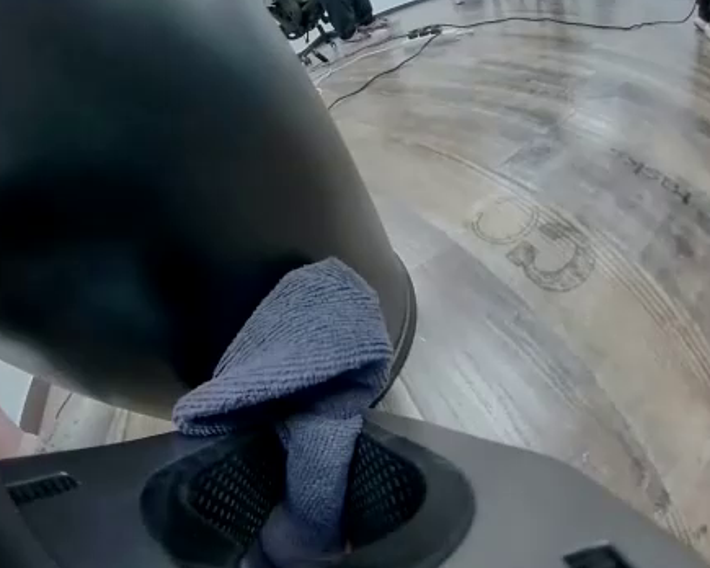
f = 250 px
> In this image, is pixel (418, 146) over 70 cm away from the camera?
nope
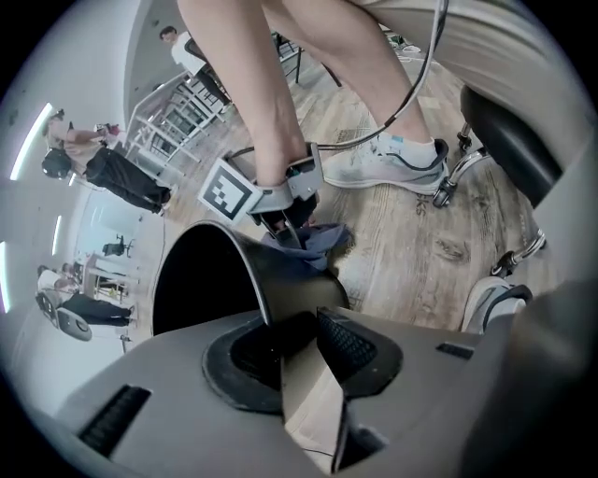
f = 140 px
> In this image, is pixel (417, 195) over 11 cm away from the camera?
yep
